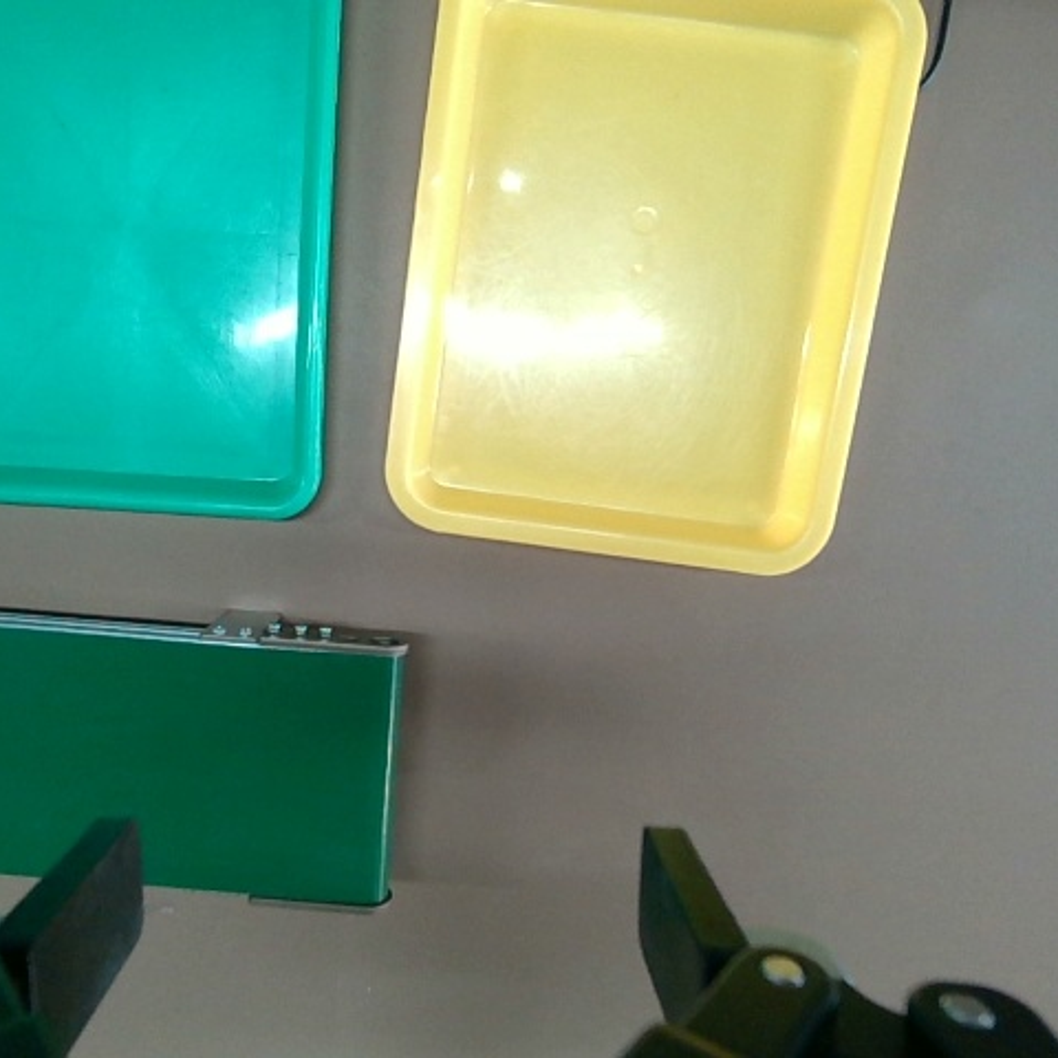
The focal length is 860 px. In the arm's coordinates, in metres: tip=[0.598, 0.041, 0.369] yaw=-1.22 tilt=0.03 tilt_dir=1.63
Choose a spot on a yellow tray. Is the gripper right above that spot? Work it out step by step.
Yellow tray: at (662, 177)
Going straight down, the gripper lands at: (451, 565)
Error right in the image ≈ 0.127 m
Error up in the image ≈ 0.229 m
Image right, in the arm's axes = (cos(yaw), sin(yaw)) = (cos(-1.22), sin(-1.22)) = (0.344, -0.939)
Image up, in the arm's axes = (-sin(yaw), cos(yaw)) = (0.939, 0.344)
Move = error right · image right + error up · image up = 0.127 · (0.344, -0.939) + 0.229 · (0.939, 0.344) = (0.259, -0.040) m
Goal = tip + move = (0.598, 0.041) + (0.259, -0.040) = (0.857, 0.001) m
Distance to move = √(0.259² + (-0.040)²) = 0.262 m
Lined up (within 0.02 m)? 0.262 ≥ 0.02, so no
